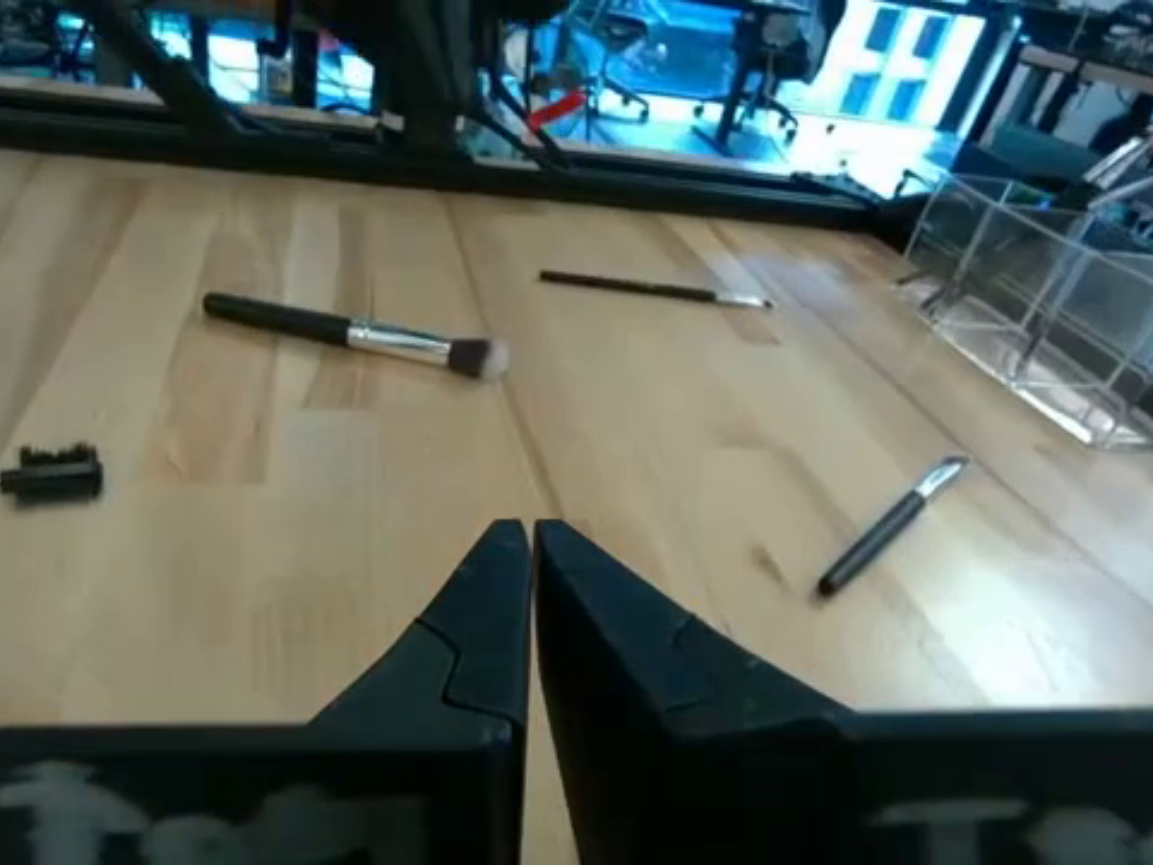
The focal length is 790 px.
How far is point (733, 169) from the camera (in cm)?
64.5
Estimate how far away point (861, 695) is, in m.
0.227
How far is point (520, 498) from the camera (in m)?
0.279
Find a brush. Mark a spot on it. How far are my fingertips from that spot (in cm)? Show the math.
Where the fingertips would meet: pixel (544, 559), depth ~ 10.9 cm
Brush: pixel (476, 359), depth ~ 33.9 cm
Ahead = object depth - fingertip depth = 33.9 - 10.9 = 23.0 cm
Right of the fingertips ~ -0.7 cm
Down from the fingertips ~ -4.7 cm
Total distance = sqrt(ahead**2 + right**2 + down**2) = sqrt(23.0**2 + (-0.7)**2 + (-4.7)**2) = 23.5 cm
